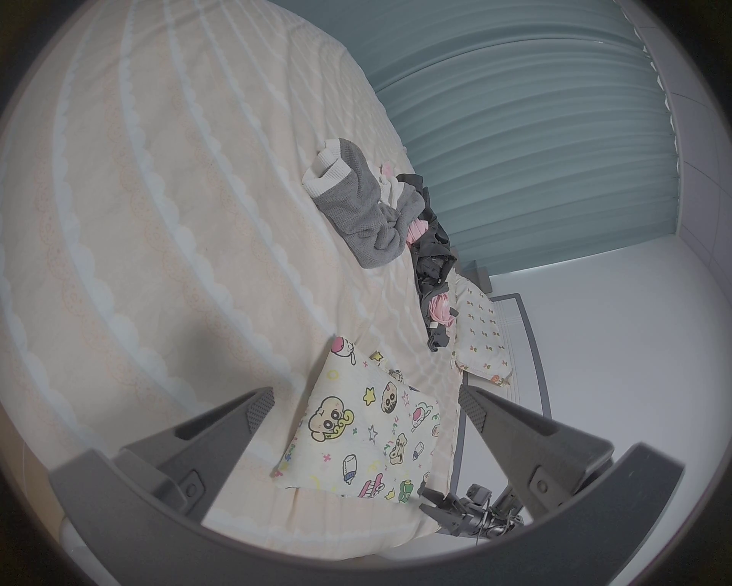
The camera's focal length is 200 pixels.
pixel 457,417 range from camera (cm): 79
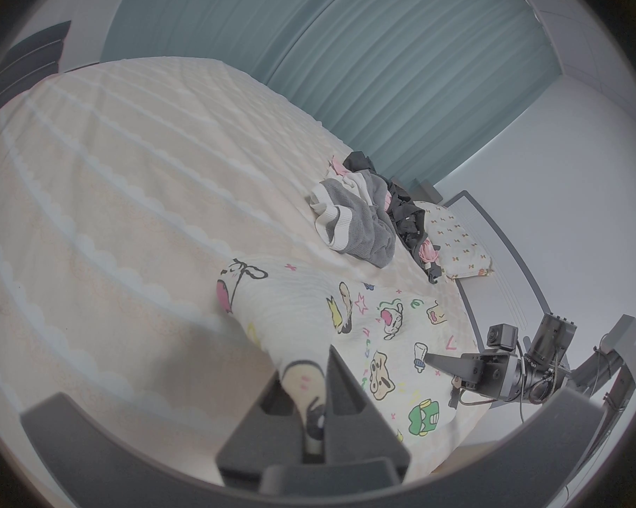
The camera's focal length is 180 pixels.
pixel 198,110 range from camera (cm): 27
